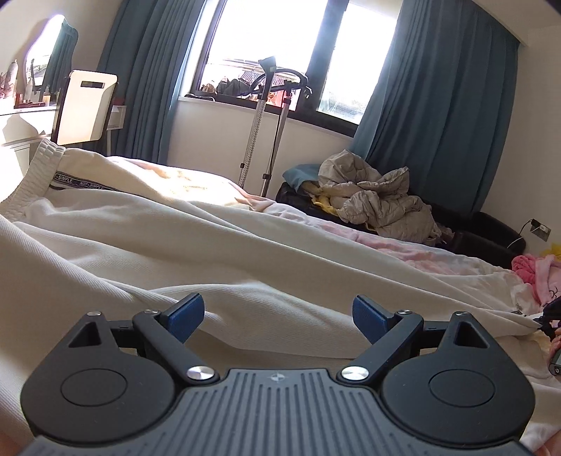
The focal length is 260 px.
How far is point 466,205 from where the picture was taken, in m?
1.67
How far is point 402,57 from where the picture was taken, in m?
1.27
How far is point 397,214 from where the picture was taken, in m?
1.18
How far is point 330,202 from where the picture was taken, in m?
1.29
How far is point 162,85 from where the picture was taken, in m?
1.35
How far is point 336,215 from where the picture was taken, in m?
1.19
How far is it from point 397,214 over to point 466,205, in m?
1.04
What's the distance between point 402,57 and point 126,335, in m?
1.88
